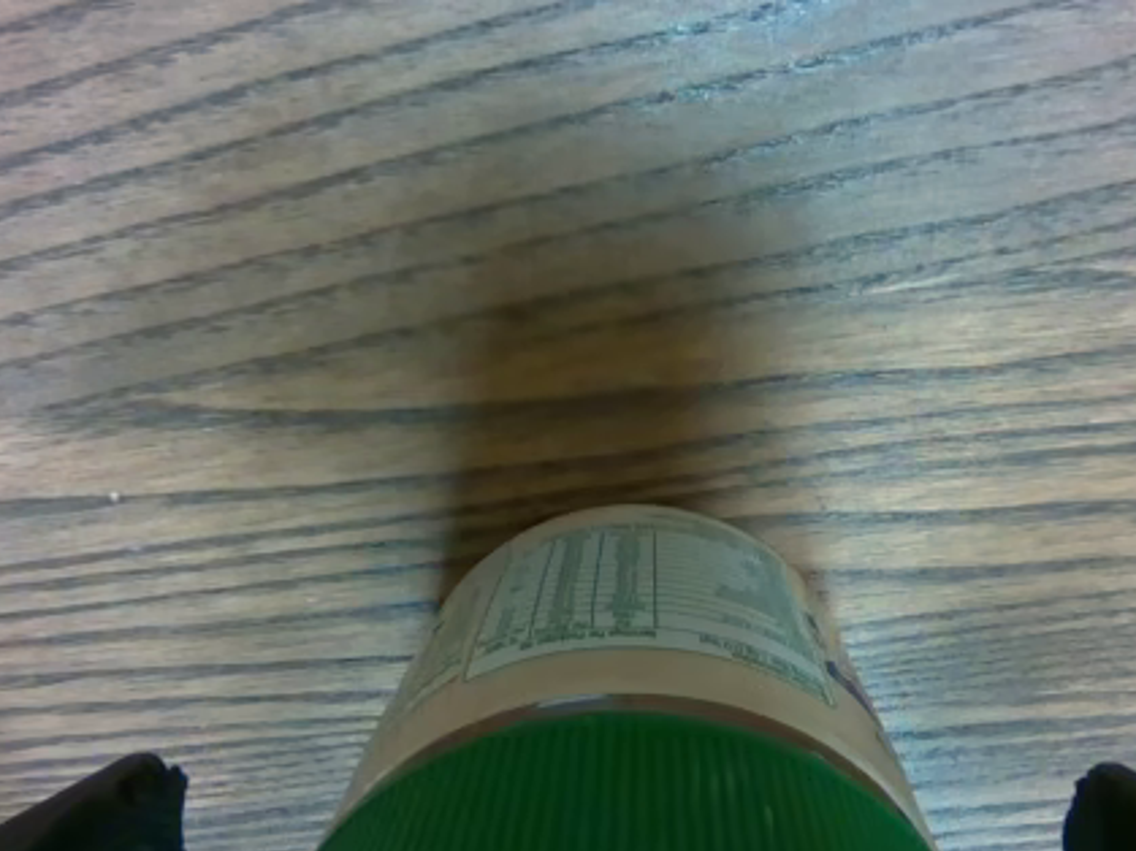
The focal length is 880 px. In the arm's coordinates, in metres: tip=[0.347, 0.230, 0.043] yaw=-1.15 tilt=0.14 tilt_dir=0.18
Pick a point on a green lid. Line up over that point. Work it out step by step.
Green lid: pixel (616, 841)
Where the gripper would land: (639, 615)
Offset right in the picture ≈ -0.002 m
Offset up in the picture ≈ 0.016 m, after correcting for the viewing angle (in raw pixels, the point is below the landing spot)
Picture right, in the arm's axes = (cos(yaw), sin(yaw)) = (cos(-1.15), sin(-1.15)) = (0.408, -0.913)
Picture up, in the arm's axes = (-sin(yaw), cos(yaw)) = (0.913, 0.408)
Move = offset right * picture right + offset up * picture up = -0.002 * (0.408, -0.913) + 0.016 * (0.913, 0.408) = (0.014, 0.008) m
Goal = tip + move = (0.347, 0.230) + (0.014, 0.008) = (0.361, 0.238) m
Length of the move = sqrt(0.014^2 + 0.008^2) = 0.016 m
Lined up before moving (within 0.02 m)? 0.016 < 0.02, so yes
